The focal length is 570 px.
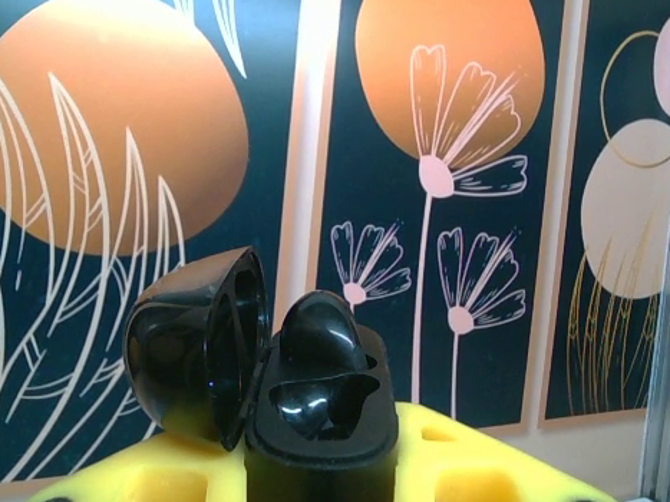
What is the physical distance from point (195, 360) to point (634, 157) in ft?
2.79

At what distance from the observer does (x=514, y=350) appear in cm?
72.1

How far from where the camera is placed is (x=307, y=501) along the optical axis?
0.07 meters

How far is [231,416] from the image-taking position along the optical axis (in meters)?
0.07

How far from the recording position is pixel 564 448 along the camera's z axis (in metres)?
0.78

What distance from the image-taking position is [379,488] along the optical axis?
0.07 m

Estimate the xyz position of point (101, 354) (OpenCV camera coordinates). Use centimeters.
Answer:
(-20.6, 9.1, 49.3)

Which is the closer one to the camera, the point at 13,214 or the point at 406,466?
the point at 406,466

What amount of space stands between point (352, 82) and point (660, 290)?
0.58m

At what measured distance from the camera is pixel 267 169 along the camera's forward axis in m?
0.55

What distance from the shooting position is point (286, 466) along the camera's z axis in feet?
0.22

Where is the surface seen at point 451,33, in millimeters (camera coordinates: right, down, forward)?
(129, -242, 627)

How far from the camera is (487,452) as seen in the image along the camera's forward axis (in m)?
0.08

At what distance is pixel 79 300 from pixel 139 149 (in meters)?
0.14

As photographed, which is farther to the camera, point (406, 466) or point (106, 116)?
point (106, 116)

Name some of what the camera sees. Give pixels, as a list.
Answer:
- open black charging case [319, 433]

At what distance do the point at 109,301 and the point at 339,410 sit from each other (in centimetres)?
45.6

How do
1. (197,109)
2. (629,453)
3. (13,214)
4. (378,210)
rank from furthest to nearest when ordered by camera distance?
(629,453) > (378,210) > (197,109) > (13,214)
